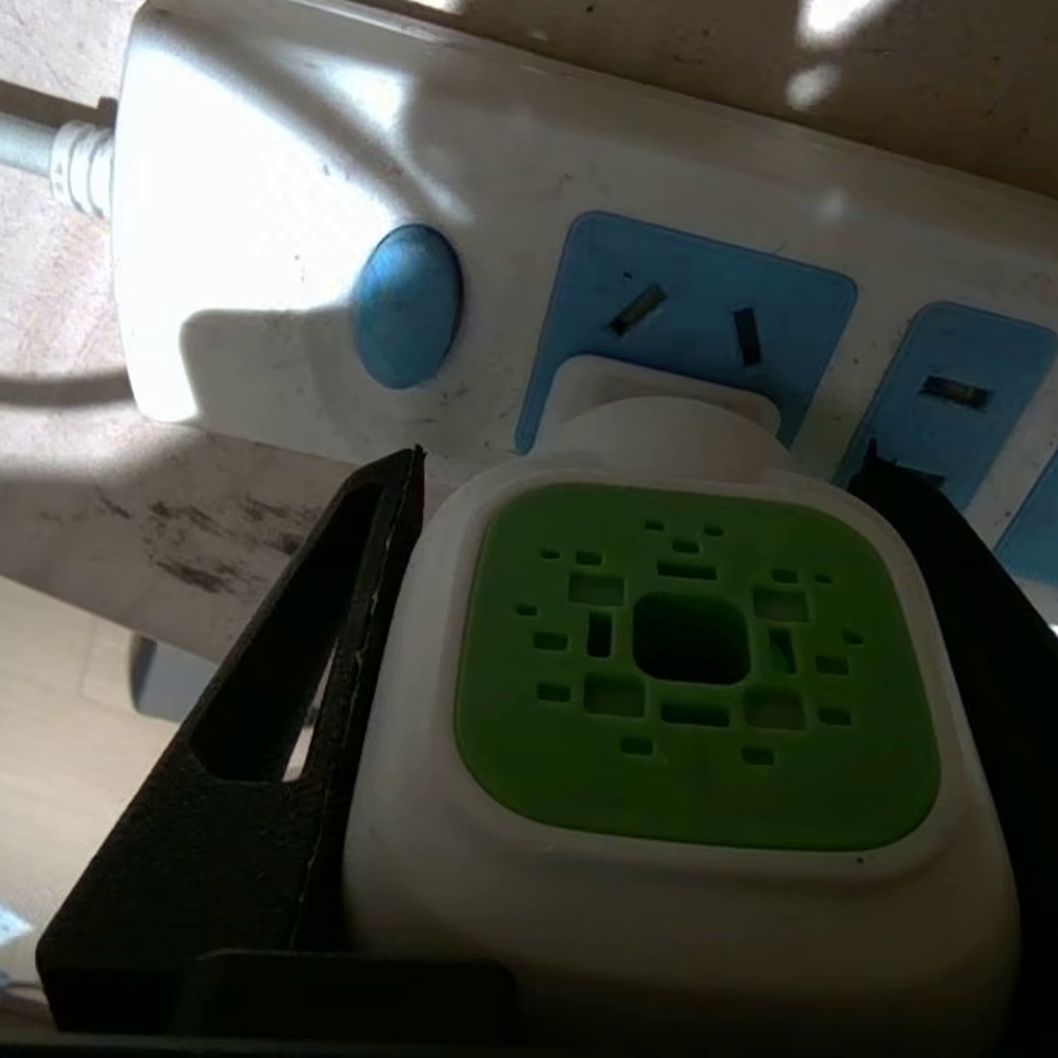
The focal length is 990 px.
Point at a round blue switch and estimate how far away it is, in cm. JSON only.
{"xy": [408, 277], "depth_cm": 11.8}
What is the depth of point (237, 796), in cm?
8.4
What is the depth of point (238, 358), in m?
0.128
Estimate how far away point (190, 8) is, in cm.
10.8
